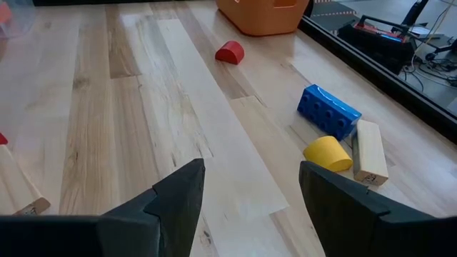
**Pushing it away from the image centre, which direction does the yellow block seen at (324, 153) go: left or right?**
Right.

**Swiping the blue block seen at (335, 117) away from the gripper: right or left, from the camera's view?**
Right.

